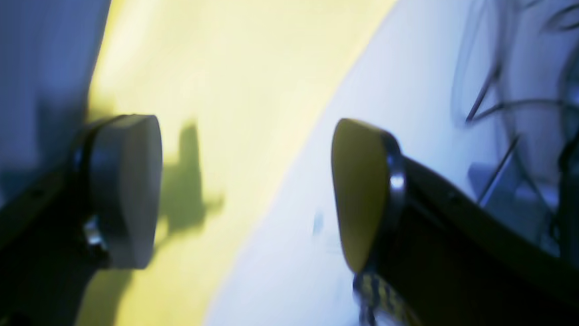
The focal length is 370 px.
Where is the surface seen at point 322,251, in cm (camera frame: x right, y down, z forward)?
(4.0, 11.2, 47.9)

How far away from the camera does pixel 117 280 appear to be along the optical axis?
28.7cm

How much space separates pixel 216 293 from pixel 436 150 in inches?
15.63

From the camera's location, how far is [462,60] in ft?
1.76

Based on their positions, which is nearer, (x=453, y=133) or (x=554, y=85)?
(x=453, y=133)

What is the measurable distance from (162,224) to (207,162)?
0.212ft

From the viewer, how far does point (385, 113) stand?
46.2 centimetres

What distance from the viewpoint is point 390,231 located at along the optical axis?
8.5 centimetres

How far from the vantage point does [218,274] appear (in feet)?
1.19

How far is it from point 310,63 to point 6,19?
0.24 metres

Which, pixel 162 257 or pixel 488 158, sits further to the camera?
pixel 488 158

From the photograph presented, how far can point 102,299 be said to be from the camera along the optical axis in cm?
28.3

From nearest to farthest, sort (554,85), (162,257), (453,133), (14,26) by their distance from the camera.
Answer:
1. (14,26)
2. (162,257)
3. (453,133)
4. (554,85)

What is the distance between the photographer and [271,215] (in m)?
0.39

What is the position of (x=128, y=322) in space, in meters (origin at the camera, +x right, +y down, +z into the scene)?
(-0.142, 0.140, 0.308)

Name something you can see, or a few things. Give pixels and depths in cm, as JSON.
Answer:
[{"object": "cloth", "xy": [227, 50], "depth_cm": 28.4}]

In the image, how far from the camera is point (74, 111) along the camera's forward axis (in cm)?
22.2

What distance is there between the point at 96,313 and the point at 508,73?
2.282 ft
